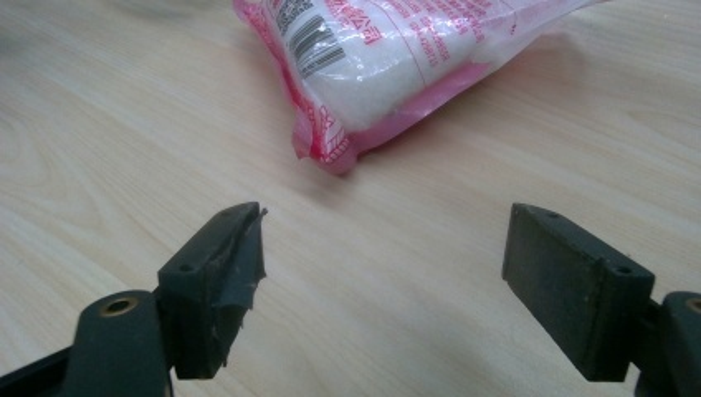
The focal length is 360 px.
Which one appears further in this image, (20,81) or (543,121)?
(20,81)

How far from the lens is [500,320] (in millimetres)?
130

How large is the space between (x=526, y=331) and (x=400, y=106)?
9.9 centimetres

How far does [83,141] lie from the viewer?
0.199m

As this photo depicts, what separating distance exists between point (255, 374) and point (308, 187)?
0.081 meters

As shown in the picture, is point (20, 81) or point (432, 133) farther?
point (20, 81)

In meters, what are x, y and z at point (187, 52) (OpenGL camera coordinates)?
(-0.108, 0.098, -0.239)

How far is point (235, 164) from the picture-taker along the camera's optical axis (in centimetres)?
18.1

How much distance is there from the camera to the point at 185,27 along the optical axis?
10.05 inches

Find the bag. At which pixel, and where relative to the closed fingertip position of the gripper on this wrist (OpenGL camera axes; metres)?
(397, 57), offset (0.011, 0.064, -0.034)

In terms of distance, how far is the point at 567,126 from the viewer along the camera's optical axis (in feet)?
0.582

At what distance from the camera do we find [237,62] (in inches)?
8.97

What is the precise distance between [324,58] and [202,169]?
8.3 centimetres

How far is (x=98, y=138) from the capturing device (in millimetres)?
200

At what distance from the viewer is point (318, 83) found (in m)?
0.149

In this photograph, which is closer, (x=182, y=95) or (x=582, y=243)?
(x=582, y=243)

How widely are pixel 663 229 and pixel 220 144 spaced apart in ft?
0.668

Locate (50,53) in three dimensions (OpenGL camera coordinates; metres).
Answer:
(-0.211, 0.102, -0.252)
